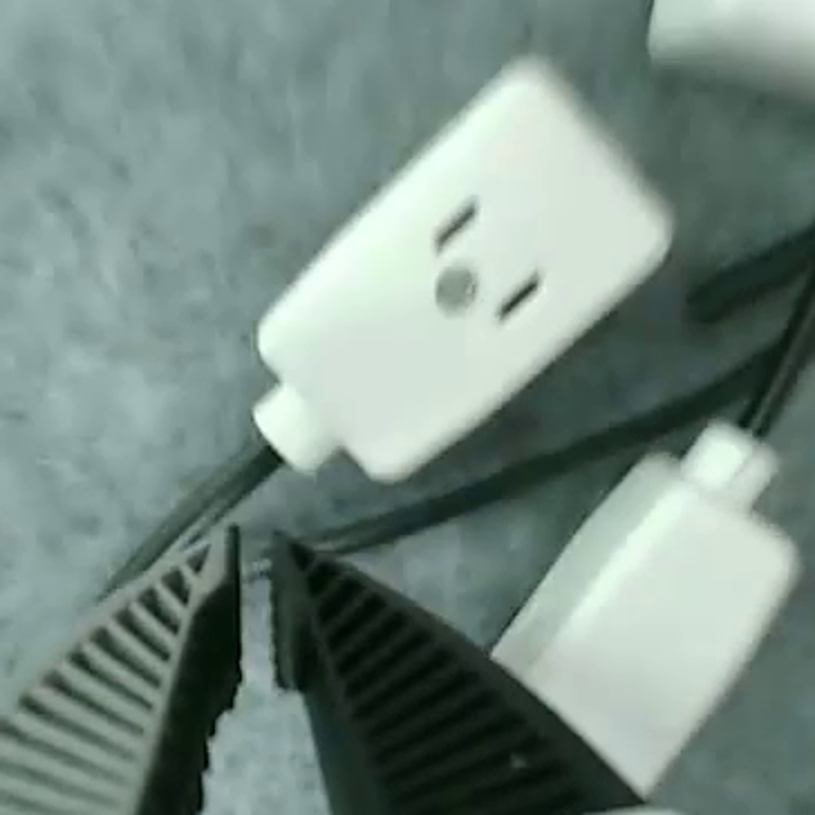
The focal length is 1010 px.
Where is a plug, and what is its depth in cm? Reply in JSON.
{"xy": [520, 225], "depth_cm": 12.7}
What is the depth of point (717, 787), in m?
0.169
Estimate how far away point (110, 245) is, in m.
0.148
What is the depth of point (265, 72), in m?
0.141
